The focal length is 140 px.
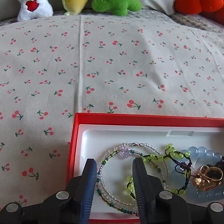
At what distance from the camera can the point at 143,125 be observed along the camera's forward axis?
160mm

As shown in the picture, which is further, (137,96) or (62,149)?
(137,96)

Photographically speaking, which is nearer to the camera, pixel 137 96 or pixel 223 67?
pixel 137 96

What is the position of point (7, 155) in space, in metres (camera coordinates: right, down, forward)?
(-0.123, 0.050, 0.164)

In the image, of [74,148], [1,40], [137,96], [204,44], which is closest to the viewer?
[74,148]

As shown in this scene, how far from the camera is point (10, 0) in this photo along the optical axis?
409 mm

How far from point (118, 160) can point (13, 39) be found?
32.6 cm

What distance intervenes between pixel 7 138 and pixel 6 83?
0.12 metres

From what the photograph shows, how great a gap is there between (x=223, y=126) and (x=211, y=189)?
79 mm

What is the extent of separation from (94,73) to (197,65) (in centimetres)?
21.8

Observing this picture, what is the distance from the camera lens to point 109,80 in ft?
0.85

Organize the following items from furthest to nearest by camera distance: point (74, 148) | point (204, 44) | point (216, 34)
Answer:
point (216, 34) → point (204, 44) → point (74, 148)

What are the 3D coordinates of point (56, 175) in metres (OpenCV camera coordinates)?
(-0.058, 0.066, 0.159)

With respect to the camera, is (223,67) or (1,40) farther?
(223,67)

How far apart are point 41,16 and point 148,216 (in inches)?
21.37

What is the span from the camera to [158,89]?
0.830 ft

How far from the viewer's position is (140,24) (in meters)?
0.34

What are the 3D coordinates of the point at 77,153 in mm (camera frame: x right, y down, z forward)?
(-30, 35, 136)

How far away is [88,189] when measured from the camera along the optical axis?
0.271 feet

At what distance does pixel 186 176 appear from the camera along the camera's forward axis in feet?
0.41

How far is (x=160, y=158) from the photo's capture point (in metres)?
0.14

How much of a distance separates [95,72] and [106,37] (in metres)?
0.09

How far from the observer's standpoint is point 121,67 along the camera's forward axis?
27.9cm
